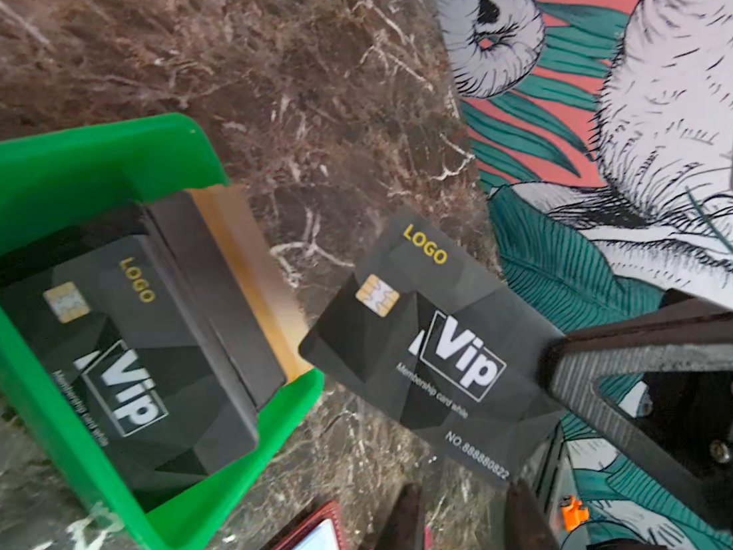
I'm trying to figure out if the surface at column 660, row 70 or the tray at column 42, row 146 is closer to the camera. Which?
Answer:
The tray at column 42, row 146
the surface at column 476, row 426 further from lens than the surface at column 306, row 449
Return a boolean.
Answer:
False
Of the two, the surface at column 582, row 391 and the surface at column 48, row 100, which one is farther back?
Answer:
The surface at column 48, row 100
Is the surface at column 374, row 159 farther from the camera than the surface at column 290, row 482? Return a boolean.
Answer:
True
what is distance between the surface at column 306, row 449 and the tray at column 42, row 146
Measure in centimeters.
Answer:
18.4 cm
